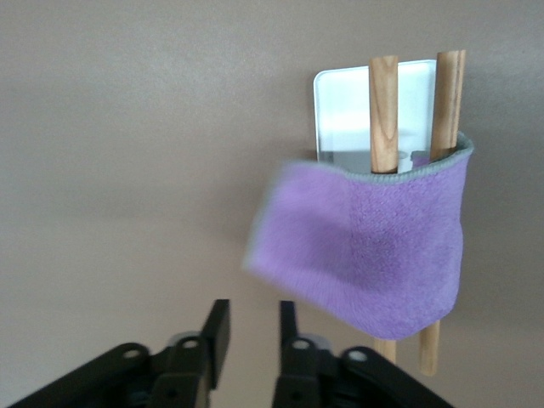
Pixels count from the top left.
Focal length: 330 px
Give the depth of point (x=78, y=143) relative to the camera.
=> 0.322m
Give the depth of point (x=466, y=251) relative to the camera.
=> 0.322m
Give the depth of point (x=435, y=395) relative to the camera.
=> 0.092m
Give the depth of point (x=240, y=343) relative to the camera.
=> 0.386m
